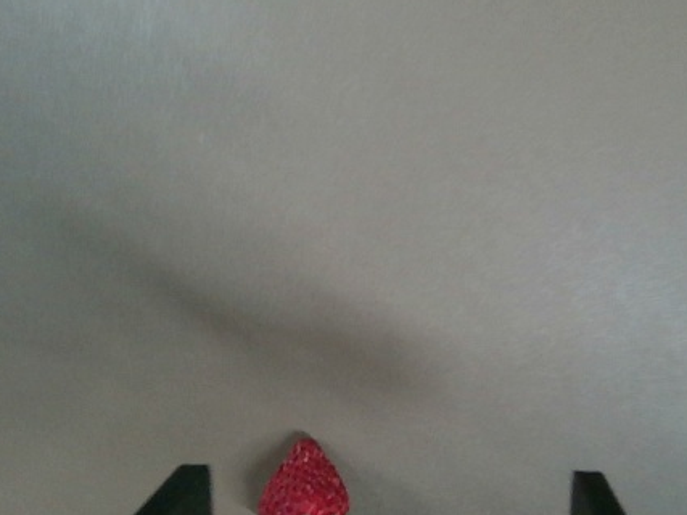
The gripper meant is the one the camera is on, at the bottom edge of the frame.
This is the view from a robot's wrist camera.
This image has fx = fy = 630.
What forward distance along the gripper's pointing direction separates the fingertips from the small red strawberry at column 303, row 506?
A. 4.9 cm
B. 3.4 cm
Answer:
B
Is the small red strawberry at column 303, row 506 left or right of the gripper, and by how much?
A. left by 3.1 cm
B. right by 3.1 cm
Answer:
A
